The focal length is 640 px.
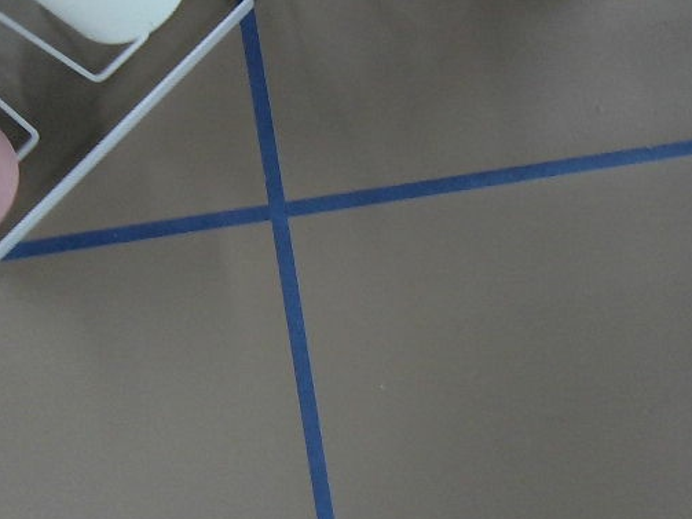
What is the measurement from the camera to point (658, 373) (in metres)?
0.396

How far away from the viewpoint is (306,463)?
1.242 ft

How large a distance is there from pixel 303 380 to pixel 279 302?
0.160ft

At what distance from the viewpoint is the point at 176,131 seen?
14.98 inches

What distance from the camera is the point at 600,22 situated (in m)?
0.402

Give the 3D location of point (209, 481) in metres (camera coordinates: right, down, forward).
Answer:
(-0.080, 0.130, 0.374)

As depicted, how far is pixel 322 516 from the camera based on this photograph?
0.378 metres

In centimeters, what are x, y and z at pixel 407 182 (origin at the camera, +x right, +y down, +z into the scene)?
(3.8, -4.7, 38.9)

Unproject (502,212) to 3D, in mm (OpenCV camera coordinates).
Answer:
(96, -29, 393)

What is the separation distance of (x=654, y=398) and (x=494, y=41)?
0.794 feet

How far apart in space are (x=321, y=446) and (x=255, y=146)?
0.601 ft

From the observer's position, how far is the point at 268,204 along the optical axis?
0.383m

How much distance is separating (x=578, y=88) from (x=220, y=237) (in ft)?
0.783

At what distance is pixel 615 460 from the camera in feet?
1.286

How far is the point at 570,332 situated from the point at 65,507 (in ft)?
1.037

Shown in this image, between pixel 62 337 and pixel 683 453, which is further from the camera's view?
pixel 683 453

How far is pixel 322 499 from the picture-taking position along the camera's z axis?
0.378 m

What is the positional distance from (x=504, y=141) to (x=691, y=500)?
9.92 inches

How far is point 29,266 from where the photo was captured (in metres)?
0.371
